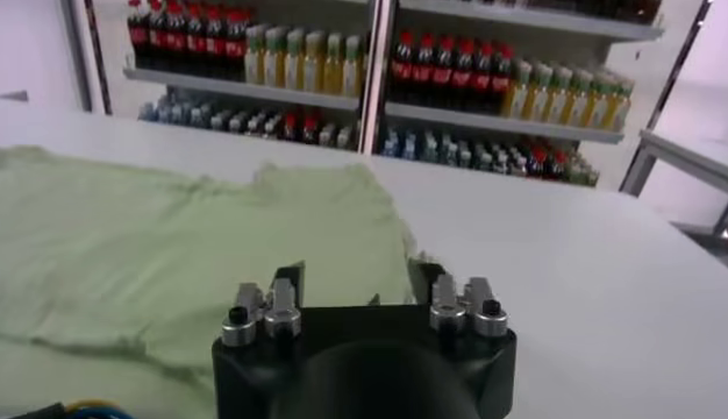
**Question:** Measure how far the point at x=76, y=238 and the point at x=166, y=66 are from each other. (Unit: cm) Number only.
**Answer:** 126.8

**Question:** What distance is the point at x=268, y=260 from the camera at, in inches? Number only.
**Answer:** 14.7

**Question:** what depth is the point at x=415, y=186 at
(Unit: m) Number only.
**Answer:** 0.562

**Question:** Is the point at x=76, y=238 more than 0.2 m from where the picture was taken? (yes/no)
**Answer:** Yes.

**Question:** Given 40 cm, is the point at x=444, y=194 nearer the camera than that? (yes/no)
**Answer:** No.

